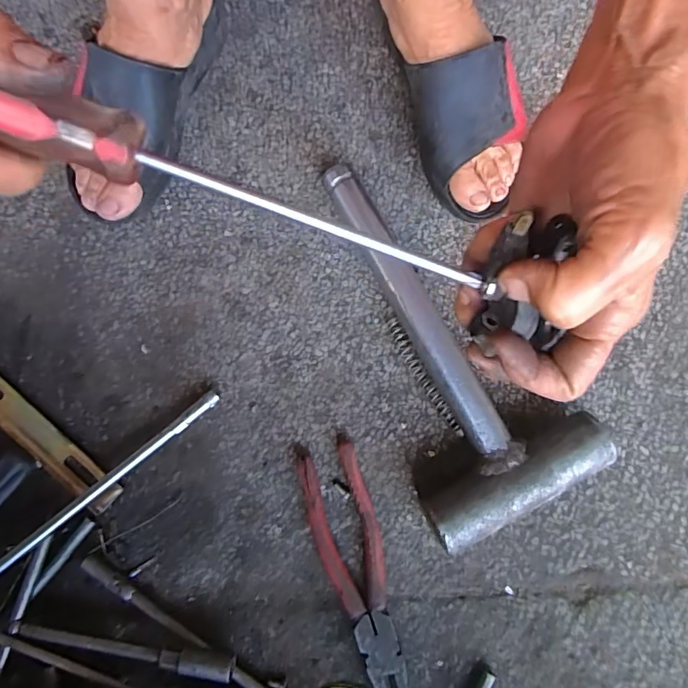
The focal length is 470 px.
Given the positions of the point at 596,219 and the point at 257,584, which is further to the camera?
the point at 257,584

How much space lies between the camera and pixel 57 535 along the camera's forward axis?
0.356m

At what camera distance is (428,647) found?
0.347m

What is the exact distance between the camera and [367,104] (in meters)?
0.450

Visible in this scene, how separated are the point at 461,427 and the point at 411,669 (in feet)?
0.592

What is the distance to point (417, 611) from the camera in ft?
1.156

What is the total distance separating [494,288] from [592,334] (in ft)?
0.144

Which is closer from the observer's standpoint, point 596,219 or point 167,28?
point 596,219

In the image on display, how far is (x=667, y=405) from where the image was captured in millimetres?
383

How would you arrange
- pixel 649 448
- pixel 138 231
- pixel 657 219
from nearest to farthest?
pixel 657 219 → pixel 649 448 → pixel 138 231

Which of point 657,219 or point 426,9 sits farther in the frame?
point 426,9

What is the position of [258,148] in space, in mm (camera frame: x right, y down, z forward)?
(-78, -179, 439)

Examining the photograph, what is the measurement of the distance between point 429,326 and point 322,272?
10.8 centimetres

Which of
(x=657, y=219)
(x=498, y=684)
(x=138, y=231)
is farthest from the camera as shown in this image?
(x=138, y=231)

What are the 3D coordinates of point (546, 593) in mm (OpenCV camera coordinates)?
(154, 190, 354)

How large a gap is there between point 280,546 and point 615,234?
1.039 feet

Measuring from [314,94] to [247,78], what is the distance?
0.066 metres

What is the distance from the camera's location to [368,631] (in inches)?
13.27

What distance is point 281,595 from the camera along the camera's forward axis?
0.356 meters

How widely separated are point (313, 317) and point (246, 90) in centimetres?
23.0

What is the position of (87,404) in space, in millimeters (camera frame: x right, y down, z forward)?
(-209, 50, 391)

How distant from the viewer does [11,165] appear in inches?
6.41

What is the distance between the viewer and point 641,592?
35.2cm
